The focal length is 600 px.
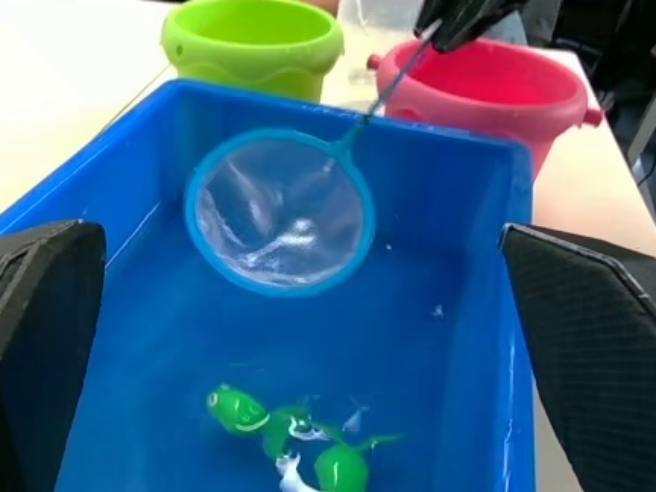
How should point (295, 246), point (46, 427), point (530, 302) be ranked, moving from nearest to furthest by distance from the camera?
point (46, 427) → point (530, 302) → point (295, 246)

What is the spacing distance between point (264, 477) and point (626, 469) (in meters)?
0.157

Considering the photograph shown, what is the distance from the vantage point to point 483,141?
0.291 m

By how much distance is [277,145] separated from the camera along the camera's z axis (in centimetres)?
28.0

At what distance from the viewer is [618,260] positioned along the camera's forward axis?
7.5 cm

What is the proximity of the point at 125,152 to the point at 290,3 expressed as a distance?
0.618 feet

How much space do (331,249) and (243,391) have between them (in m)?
0.074

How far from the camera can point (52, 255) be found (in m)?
0.069

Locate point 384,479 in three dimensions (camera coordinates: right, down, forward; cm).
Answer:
(2.0, 8.3, 21.0)

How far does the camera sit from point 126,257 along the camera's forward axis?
11.74 inches

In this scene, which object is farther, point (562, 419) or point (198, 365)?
point (198, 365)

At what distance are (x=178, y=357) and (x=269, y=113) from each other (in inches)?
5.16

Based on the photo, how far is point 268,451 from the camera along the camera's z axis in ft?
0.699

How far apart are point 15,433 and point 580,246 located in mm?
72

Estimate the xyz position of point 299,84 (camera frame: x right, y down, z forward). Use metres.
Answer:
(-0.017, -0.090, 0.337)

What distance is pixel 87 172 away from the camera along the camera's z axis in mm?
250

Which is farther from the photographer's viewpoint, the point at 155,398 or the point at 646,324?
the point at 155,398

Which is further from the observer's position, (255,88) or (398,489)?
(255,88)

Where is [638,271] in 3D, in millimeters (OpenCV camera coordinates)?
(36, 3, 73)

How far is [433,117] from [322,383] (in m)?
0.140

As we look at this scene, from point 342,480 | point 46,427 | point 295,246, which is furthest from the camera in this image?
point 295,246

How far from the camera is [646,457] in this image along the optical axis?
67 millimetres

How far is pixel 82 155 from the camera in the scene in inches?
9.95
